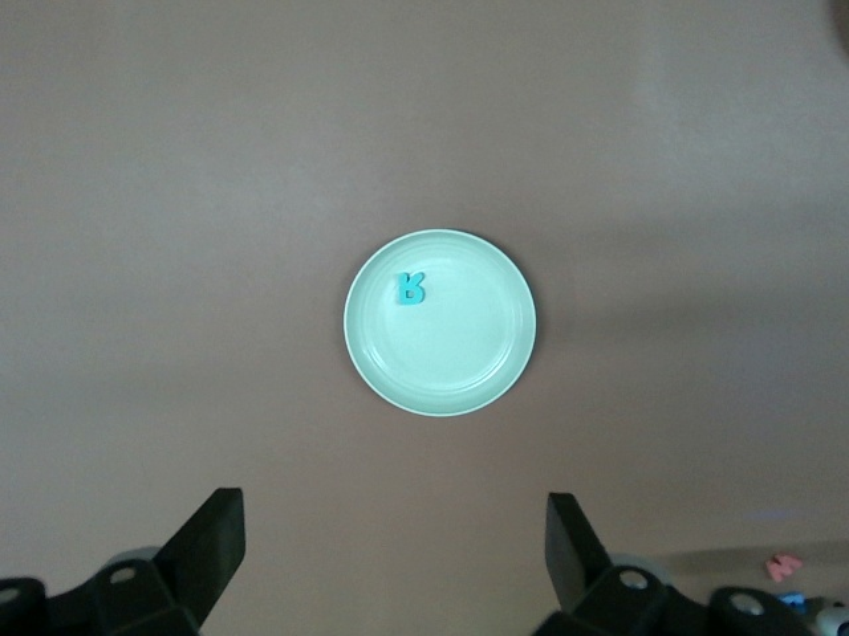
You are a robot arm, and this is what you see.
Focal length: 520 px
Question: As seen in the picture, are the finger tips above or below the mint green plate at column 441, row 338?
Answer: below

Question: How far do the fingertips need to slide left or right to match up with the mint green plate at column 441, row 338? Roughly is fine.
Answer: right 2 centimeters

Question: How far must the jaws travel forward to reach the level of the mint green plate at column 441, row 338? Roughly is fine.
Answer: 40 centimeters

